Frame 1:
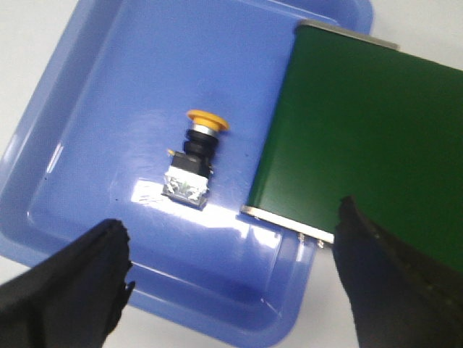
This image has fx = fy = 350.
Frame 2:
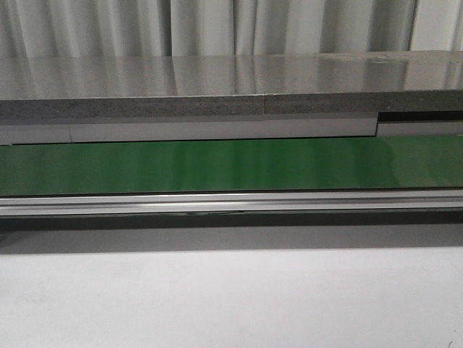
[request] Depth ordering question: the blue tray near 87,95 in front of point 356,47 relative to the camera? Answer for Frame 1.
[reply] No.
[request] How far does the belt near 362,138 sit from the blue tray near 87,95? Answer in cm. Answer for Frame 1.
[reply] 24.9 centimetres.
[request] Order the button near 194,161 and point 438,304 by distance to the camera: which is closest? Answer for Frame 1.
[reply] Point 438,304.
